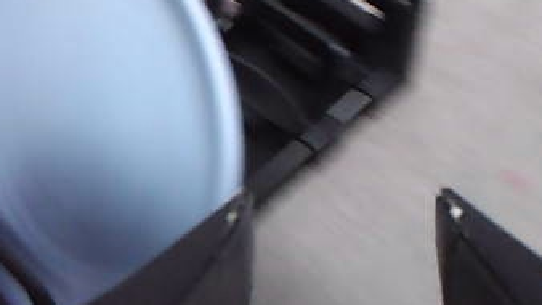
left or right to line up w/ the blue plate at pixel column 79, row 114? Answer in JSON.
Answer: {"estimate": "left"}
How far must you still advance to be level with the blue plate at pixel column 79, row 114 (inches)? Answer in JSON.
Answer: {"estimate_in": 6}
